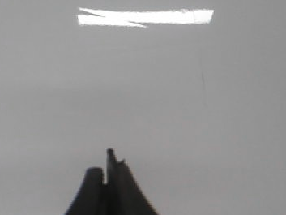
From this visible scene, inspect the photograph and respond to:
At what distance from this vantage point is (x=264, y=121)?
0.345 metres

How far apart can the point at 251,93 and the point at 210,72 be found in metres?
0.038

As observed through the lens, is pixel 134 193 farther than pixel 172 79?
No

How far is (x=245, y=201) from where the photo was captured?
1.164ft

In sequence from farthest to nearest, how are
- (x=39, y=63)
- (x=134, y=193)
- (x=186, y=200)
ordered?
(x=186, y=200) → (x=39, y=63) → (x=134, y=193)

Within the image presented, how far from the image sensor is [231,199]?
354 mm

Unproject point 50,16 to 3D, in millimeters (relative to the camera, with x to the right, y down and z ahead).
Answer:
(-77, -75, 323)

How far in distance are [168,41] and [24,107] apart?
134 millimetres

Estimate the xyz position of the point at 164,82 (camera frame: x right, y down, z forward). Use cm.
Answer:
(1.7, -2.1, 33.7)

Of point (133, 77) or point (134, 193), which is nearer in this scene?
point (134, 193)

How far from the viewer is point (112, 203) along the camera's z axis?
9.2 cm

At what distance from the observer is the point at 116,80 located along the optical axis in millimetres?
334

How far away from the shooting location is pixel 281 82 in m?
0.341

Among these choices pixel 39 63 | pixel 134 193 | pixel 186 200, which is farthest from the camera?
pixel 186 200

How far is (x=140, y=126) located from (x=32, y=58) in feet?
0.353

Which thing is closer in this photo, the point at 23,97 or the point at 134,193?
the point at 134,193

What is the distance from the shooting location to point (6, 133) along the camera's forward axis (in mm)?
337

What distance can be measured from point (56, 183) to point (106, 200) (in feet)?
0.872

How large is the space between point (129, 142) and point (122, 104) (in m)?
0.033

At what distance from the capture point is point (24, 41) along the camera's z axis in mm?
326

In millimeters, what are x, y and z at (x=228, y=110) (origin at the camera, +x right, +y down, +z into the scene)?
(71, 2, 343)

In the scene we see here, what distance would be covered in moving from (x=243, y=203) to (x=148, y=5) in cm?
18.6

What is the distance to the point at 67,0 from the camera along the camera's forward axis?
0.322 metres
